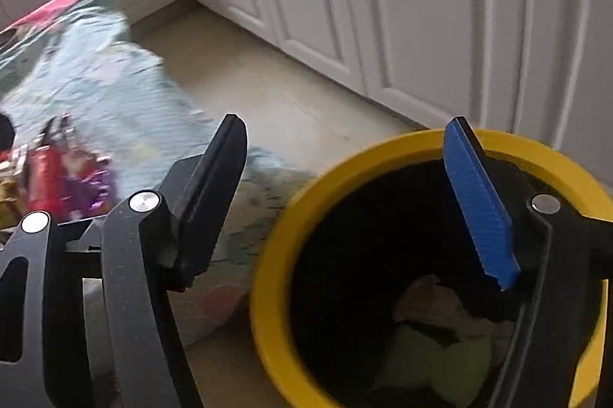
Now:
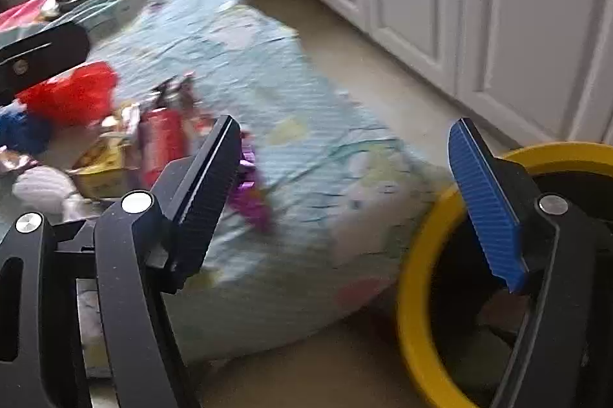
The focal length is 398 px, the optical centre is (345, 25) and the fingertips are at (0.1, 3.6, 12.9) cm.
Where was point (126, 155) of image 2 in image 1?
[9, 189]
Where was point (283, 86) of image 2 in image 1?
[142, 113]
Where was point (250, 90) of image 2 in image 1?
[116, 120]
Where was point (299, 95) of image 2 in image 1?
[154, 120]
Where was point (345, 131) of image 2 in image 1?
[191, 147]
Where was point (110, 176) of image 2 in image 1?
out of view
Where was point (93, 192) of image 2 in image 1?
out of view
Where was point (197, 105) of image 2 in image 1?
[70, 140]
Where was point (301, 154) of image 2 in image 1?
[151, 174]
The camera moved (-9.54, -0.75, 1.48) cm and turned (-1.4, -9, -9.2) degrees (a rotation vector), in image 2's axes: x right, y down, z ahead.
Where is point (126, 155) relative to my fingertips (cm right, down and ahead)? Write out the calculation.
In image 1: (9, 189)
Lens distortion: too large to triangulate
Estimated depth ≈ 23.7 cm
Right of the camera ≈ -15.3 cm
Down from the camera ≈ 9.1 cm
Offset = (right, down, depth) - fingertips = (-15.3, 9.1, 23.7) - (0.1, 3.6, 12.9) = (-15.4, 5.5, 10.8) cm
Between the fingers? no
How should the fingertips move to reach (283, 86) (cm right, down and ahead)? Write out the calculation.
In image 1: (142, 113)
Lens distortion: too large to triangulate
Estimated depth ≈ 36.3 cm
Right of the camera ≈ -5.8 cm
Down from the camera ≈ 5.7 cm
Offset = (right, down, depth) - fingertips = (-5.8, 5.7, 36.3) - (0.1, 3.6, 12.9) = (-5.9, 2.1, 23.4) cm
Between the fingers? no
